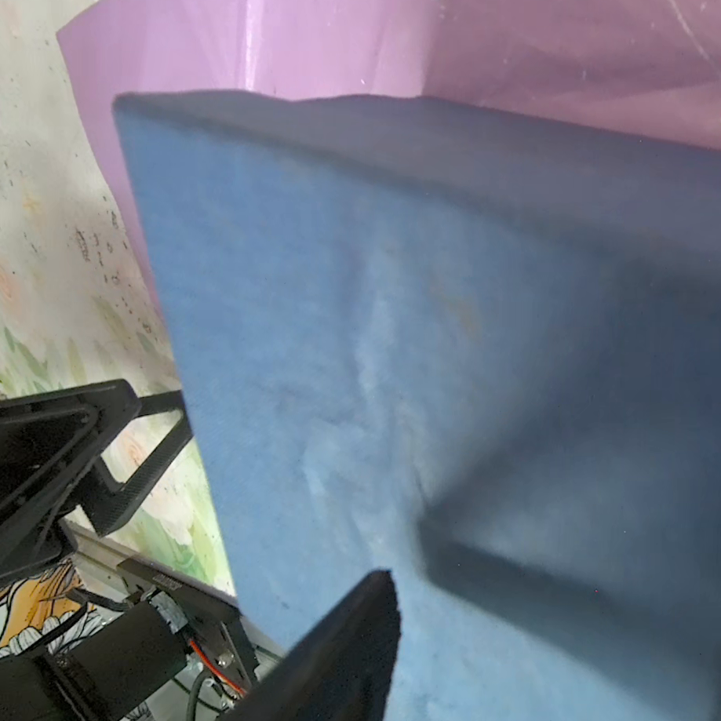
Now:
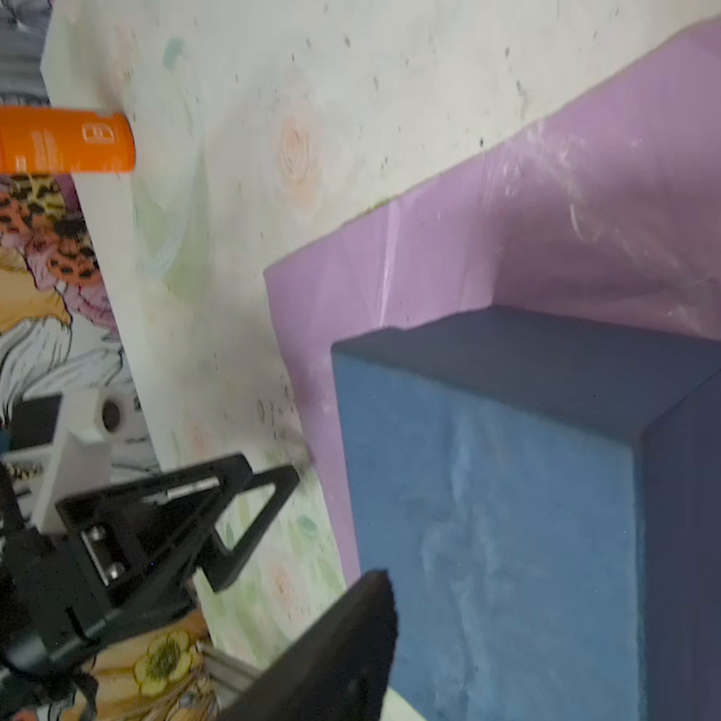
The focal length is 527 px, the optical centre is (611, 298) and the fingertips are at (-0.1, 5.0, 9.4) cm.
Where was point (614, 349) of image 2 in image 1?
[651, 156]
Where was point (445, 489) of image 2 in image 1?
[345, 375]
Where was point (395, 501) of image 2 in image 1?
[257, 385]
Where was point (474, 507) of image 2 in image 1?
[399, 407]
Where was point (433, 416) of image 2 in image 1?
[319, 239]
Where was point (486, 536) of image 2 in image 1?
[421, 456]
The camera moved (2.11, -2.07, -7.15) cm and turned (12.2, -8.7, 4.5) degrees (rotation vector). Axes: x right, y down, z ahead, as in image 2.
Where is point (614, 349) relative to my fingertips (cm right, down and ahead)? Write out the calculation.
Match in image 1: (651, 156)
Lens distortion: small
Without the rotation = (651, 156) rotated by (-12.2, 8.7, -4.5) degrees = (724, 264)
Parallax in x = 724 - 614 = 110 px
Pixels from centre = 724 - 611 = 113 px
Depth = (focal length · move right - pixels from centre · move ahead) / parallax = (527 · 2.11 - 113 · (-7.15)) / 110 = (1111.97 - (-807.95)) / 110 = 1919.92 / 110 = 17.5 cm
Right of the camera = (x - centre x) · depth / focal length = (614 - 611) · 17.5 / 527 = 0.1 cm
Down from the camera = (y - centre y) · depth / focal length = (349 - 298) · 17.5 / 527 = 1.7 cm
From the fingertips = (right, down, depth) - fingertips = (0.1, 1.7, 17.5) - (-0.1, 5.0, 9.4) = (0.2, -3.3, 8.1) cm
Between the fingers? no
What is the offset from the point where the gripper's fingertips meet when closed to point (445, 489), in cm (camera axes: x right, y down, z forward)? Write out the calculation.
Match in image 1: (345, 375)
Lens distortion: small, but non-square pixels can throw off triangulation
Depth by eye ≈ 16.0 cm
Right of the camera ≈ -5.0 cm
Down from the camera ≈ 5.4 cm
From the fingertips = (right, down, depth) - fingertips = (-5.0, 5.4, 16.0) - (-0.1, 5.0, 9.4) = (-4.9, 0.4, 6.6) cm
Between the fingers? no
